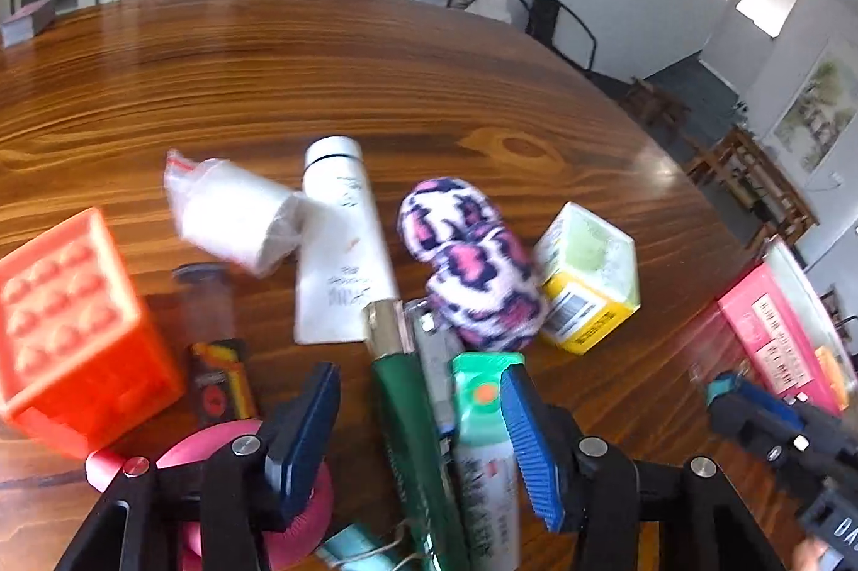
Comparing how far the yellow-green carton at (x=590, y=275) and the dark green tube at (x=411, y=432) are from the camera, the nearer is the dark green tube.
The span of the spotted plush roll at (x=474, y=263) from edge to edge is 4.6 centimetres.
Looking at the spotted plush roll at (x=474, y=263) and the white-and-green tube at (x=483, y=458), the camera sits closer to the white-and-green tube.
